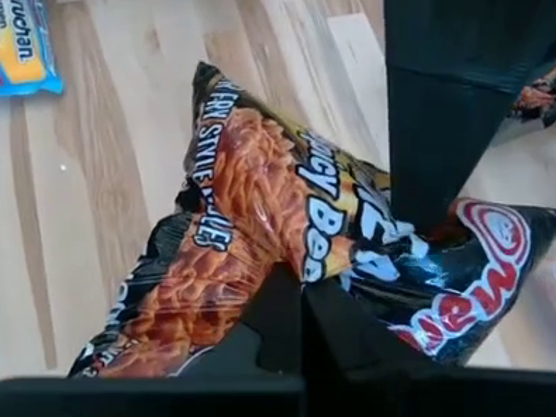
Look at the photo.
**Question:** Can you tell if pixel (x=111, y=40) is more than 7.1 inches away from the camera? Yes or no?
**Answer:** Yes.

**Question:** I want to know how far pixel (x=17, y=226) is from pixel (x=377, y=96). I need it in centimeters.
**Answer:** About 34.7 centimeters apart.

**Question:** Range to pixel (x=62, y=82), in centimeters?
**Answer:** I'd say 39.3 centimeters.

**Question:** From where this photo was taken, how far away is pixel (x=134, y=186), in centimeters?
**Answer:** Roughly 38.6 centimeters.

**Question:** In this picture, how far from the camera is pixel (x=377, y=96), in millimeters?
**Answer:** 453 millimeters, roughly.

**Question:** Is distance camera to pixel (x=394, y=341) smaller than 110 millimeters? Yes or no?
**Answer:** Yes.

